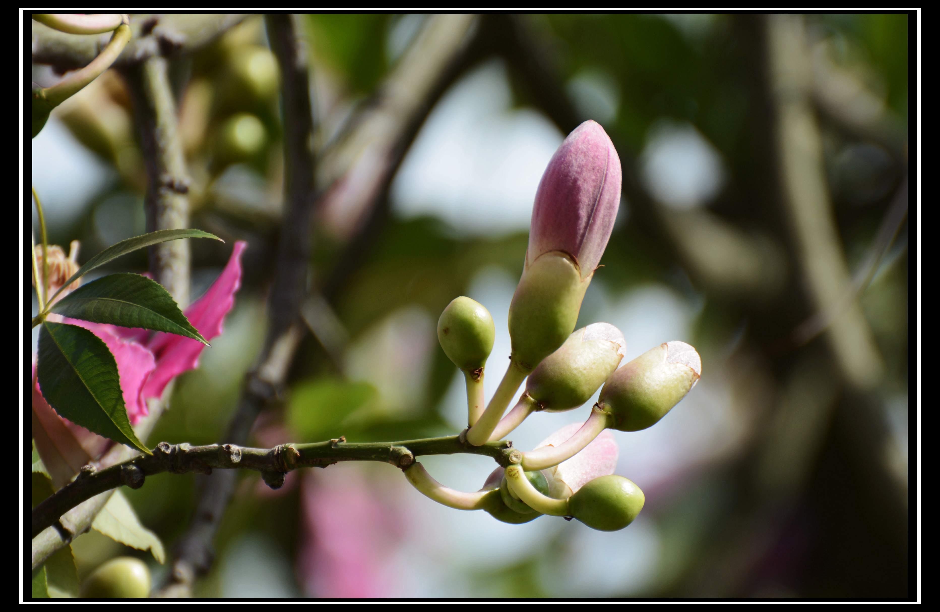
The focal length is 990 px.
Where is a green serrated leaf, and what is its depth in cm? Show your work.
Position in the image: (133, 247)
Opposite edges: (51, 299), (207, 232)
Size in the image = sqrt((207 - 51)**2 + (299 - 232)**2) = 170 px
Real size ~ 3.7 cm
Depth = focal length * real size / size in the image = 990 * 3.7 / 170 = 21.5 cm
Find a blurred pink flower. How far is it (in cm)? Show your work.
Position in the image: (134, 371)
Opposite edges: (40, 456), (245, 245)
Size in the image = sqrt((245 - 40)**2 + (456 - 245)**2) = 294 px
Real size ~ 7.9 cm
Depth = focal length * real size / size in the image = 990 * 7.9 / 294 = 26.6 cm
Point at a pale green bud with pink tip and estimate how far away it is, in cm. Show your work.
Position in the image: (564, 242)
Opposite edges: (525, 372), (598, 125)
Size in the image = sqrt((598 - 525)**2 + (372 - 125)**2) = 258 px
Real size ~ 5.6 cm
Depth = focal length * real size / size in the image = 990 * 5.6 / 258 = 21.5 cm
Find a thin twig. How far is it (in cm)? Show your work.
Position in the image: (255, 462)
Opposite edges: (33, 511), (510, 443)
Size in the image = sqrt((510 - 33)**2 + (511 - 443)**2) = 482 px
Real size ~ 10.0 cm
Depth = focal length * real size / size in the image = 990 * 10.0 / 482 = 20.5 cm
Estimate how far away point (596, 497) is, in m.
0.20
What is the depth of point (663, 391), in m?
0.22
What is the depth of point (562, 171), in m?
0.22
